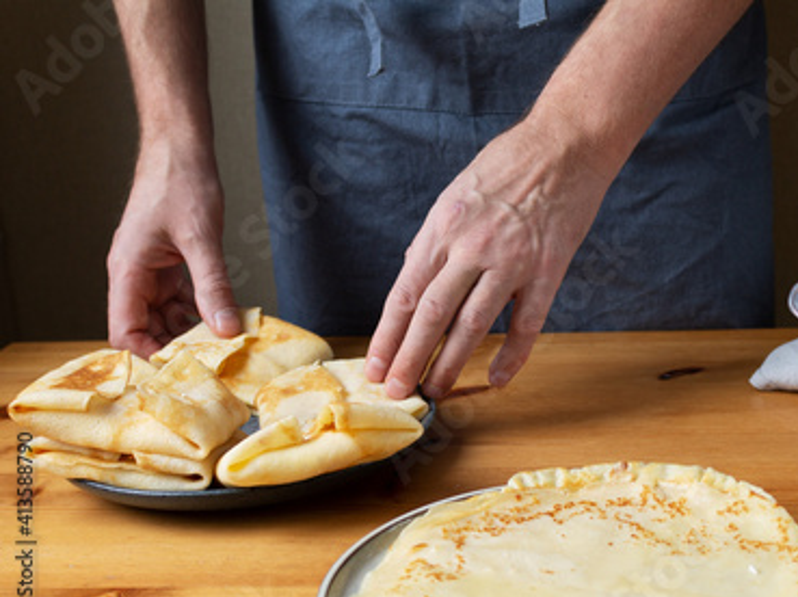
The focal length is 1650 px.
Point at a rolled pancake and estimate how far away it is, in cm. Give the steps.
Location: (130, 407)
Edges: (14, 401), (247, 414)
Span in pixels = sqrt((247 - 14)^2 + (414 - 401)^2) = 233 px
Actual span: about 12.6 cm
Distance from the camera = focal length * actual span / span in pixels = 1650 * 12.6 / 233 = 89.2 cm
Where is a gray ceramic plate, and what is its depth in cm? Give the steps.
Location: (245, 492)
Edges: (72, 483), (422, 440)
Span in pixels = sqrt((422 - 72)^2 + (483 - 440)^2) = 353 px
Actual span: about 18.5 cm
Distance from the camera = focal length * actual span / span in pixels = 1650 * 18.5 / 353 = 86.5 cm
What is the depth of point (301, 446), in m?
0.866
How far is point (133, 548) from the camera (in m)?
0.858
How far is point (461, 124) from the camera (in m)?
1.277
